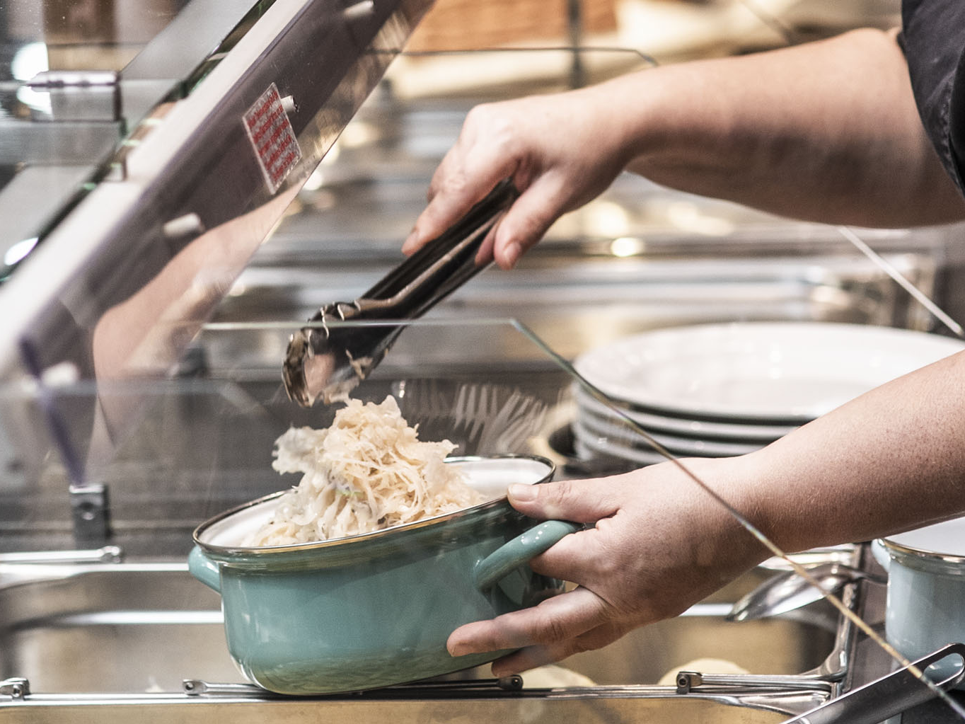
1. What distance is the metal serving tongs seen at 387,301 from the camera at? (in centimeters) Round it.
93
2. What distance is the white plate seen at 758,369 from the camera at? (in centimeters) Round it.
144
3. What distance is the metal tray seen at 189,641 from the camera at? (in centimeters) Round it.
92
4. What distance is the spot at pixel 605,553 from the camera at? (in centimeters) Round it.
83
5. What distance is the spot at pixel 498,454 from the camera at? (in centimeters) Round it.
91
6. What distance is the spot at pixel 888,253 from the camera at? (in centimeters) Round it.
179
